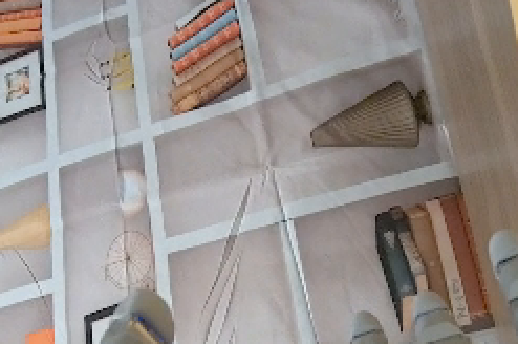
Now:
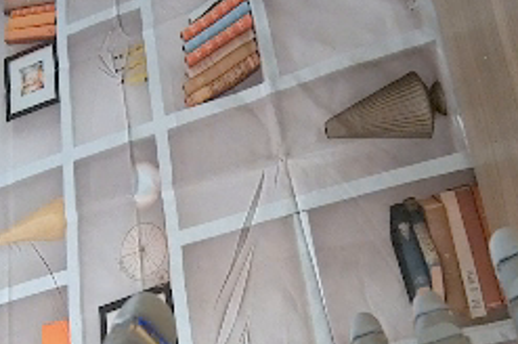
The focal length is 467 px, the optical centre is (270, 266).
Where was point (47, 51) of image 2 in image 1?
[32, 57]
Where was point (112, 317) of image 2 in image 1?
[99, 324]
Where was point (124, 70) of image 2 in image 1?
[111, 76]
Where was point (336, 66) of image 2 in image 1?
[322, 74]
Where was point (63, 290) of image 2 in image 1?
[48, 299]
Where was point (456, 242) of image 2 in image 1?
[441, 251]
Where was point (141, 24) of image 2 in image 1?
[128, 30]
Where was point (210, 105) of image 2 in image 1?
[196, 114]
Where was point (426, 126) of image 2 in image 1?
[412, 135]
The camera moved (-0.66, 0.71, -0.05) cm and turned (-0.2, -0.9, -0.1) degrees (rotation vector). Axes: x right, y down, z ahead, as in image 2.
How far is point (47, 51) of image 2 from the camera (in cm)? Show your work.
Match in image 1: (32, 57)
Lens distortion: small, but non-square pixels can throw off triangulation
Depth ≈ 67.8 cm
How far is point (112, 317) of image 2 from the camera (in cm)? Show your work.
Match in image 1: (99, 324)
Lens distortion: small
Without the rotation = (99, 324) rotated by (0.2, 0.9, 0.1) degrees = (107, 322)
Parallax in x = 107 - 112 = -5 px, too small to triangulate
Depth ≈ 54.0 cm
